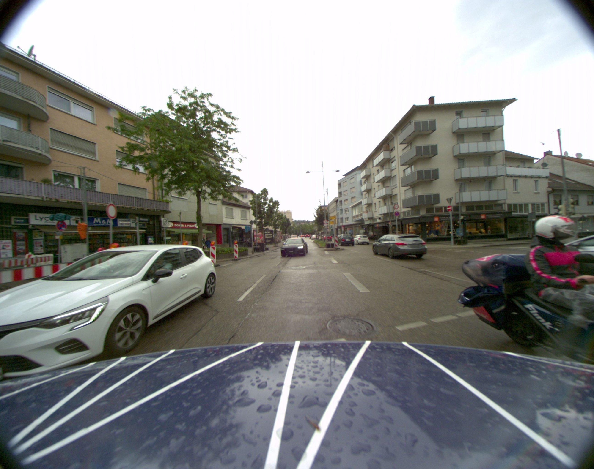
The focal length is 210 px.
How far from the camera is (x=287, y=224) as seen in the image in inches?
2106

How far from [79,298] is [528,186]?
130 ft

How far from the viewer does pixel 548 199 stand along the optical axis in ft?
88.8

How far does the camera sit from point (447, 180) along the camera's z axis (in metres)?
24.6

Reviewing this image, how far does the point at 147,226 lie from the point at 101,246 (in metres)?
4.03

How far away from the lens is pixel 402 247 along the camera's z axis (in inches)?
443

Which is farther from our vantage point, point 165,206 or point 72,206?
point 165,206

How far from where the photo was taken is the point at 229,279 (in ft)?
27.7

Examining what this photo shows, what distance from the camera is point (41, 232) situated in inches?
520

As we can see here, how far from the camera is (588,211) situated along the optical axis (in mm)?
29981

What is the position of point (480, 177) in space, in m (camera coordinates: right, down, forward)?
(20.60, -6.74, 23.56)

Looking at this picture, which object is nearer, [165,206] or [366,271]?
[366,271]

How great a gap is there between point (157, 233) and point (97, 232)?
19.0ft

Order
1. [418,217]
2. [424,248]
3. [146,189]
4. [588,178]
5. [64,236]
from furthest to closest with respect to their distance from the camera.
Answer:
1. [588,178]
2. [418,217]
3. [146,189]
4. [64,236]
5. [424,248]

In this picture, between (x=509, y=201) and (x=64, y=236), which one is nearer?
(x=64, y=236)

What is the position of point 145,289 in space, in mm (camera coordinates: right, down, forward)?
(-2419, 831, 3315)

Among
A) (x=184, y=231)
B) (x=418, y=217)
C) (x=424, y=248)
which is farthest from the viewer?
(x=418, y=217)

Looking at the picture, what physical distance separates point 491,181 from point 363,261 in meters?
24.0

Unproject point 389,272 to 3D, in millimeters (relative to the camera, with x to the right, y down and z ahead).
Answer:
(3943, 1529, 9033)

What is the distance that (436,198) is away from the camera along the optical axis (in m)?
23.6

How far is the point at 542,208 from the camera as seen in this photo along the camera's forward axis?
27227mm

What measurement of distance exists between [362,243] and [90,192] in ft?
91.7

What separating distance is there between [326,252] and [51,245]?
19.8 meters
